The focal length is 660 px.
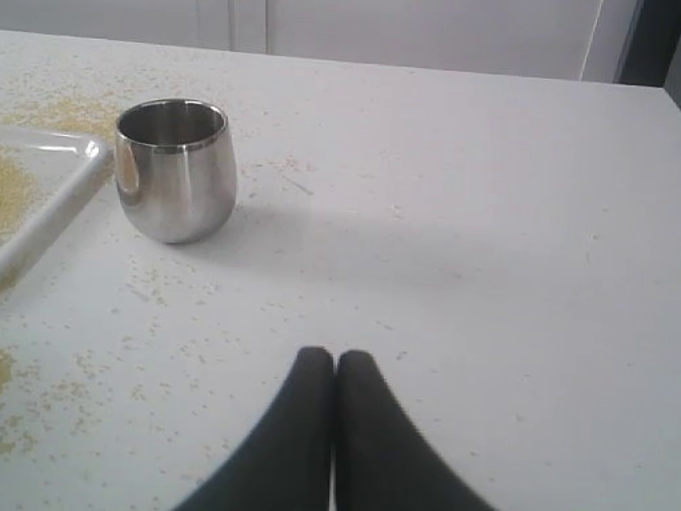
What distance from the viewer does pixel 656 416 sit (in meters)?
0.342

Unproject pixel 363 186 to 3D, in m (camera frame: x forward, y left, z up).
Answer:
(0.506, -0.018, 0.054)

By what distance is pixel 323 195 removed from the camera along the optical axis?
491 millimetres

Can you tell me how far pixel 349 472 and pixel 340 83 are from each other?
61.3cm

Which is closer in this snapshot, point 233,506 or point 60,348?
point 233,506

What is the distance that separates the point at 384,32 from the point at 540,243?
0.660m

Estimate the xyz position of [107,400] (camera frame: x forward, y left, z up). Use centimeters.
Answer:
(33.3, 11.6, -7.2)

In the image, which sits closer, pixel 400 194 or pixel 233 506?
pixel 233 506

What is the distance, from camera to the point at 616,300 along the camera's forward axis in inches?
16.21

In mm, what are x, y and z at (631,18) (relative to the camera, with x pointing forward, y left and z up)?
(953, -424, 347)

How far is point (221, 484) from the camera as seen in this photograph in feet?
0.242

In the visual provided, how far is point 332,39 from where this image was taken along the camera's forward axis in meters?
1.038

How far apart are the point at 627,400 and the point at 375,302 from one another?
146 millimetres

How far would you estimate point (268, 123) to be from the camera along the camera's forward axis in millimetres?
581

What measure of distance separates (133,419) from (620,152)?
0.445m

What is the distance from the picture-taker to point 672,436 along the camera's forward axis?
33.3 centimetres

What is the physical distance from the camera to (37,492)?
0.293m

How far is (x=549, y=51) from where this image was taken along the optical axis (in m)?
0.997

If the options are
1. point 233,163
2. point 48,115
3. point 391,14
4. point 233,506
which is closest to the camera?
point 233,506

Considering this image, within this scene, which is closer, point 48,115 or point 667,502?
point 667,502

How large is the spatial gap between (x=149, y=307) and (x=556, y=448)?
0.233 metres

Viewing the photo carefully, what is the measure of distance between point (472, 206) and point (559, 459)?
215mm

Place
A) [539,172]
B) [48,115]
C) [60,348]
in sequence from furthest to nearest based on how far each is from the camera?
[48,115]
[539,172]
[60,348]
